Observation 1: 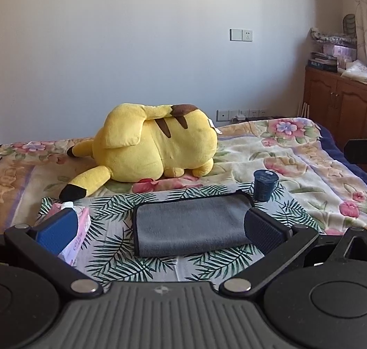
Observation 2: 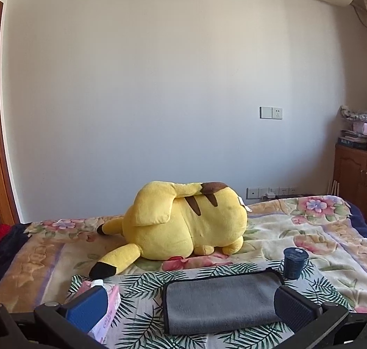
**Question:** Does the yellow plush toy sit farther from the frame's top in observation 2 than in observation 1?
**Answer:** yes

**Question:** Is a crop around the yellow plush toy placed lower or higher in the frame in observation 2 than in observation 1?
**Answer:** lower

